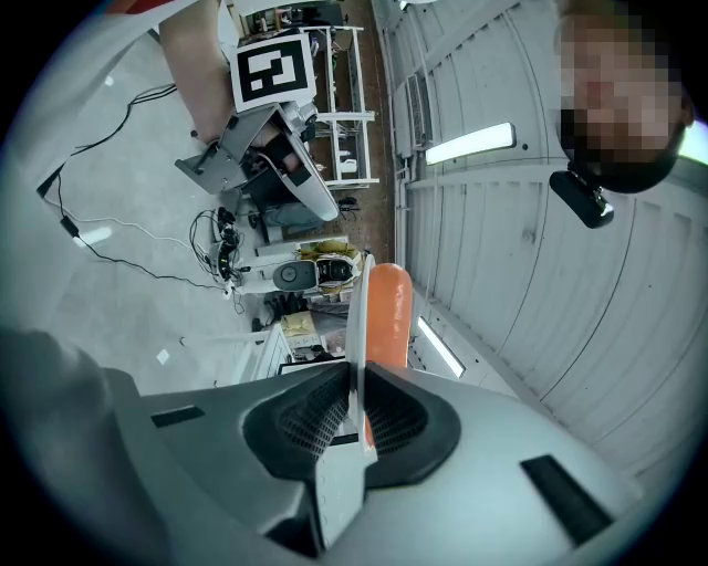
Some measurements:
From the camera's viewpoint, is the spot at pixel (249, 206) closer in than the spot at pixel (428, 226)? Yes
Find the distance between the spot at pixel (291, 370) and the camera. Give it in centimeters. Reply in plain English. It's roughly 73 cm from the lens.
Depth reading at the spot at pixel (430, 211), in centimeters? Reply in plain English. About 248 cm from the camera.
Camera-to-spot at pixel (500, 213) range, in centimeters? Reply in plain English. Maybe 130 cm.
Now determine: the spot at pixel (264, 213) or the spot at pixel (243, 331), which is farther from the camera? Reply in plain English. The more distant is the spot at pixel (264, 213).
